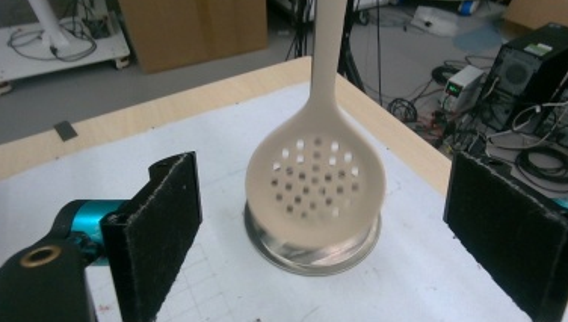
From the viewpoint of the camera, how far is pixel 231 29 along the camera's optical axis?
1.813 m

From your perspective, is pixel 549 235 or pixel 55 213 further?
pixel 55 213

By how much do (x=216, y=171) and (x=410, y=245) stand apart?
0.768 ft

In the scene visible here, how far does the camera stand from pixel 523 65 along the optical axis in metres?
1.251

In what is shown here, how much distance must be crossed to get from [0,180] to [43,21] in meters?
1.753

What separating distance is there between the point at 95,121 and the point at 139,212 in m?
0.508

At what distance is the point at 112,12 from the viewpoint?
1.884 meters

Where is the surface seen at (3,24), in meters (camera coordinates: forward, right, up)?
(2.044, -1.740, 0.845)

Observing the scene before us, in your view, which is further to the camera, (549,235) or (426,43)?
(426,43)

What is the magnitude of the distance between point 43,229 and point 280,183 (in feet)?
0.901

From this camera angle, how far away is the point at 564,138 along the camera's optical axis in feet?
4.401

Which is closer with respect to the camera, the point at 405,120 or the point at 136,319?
the point at 136,319

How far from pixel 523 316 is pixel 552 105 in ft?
4.349

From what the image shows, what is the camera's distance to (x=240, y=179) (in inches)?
15.56

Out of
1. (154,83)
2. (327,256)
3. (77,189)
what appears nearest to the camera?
(327,256)

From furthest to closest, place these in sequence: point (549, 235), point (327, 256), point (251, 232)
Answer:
point (251, 232) > point (327, 256) > point (549, 235)

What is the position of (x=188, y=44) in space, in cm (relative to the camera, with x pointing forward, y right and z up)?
(176.8, -51.7, 62.8)

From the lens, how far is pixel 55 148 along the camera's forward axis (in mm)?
458

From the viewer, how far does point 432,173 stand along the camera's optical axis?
1.340 feet

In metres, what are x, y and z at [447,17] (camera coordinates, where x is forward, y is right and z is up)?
(2.299, 1.168, 1.022)

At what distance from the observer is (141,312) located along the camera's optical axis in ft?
0.220

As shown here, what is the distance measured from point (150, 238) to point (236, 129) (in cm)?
39.9

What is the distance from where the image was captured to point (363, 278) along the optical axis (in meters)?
0.307
